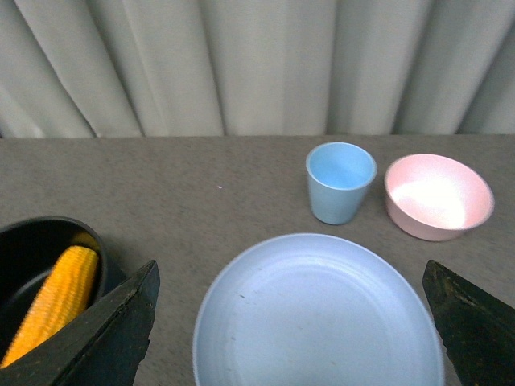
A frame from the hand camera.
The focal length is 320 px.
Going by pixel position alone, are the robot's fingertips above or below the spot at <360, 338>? The robot's fingertips appear above the spot at <360, 338> in the picture.
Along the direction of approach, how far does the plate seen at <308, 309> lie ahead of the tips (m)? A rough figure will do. 0.16 meters.
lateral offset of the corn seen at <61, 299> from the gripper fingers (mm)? Approximately 208 millimeters left.
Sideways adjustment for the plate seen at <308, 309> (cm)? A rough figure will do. About 4 centimeters right.
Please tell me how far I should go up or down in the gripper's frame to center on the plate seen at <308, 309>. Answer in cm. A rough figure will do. The gripper should go 20 centimeters down.
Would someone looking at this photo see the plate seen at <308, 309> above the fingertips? No.
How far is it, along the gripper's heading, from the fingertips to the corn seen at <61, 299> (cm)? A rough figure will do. Estimated 15 centimeters.
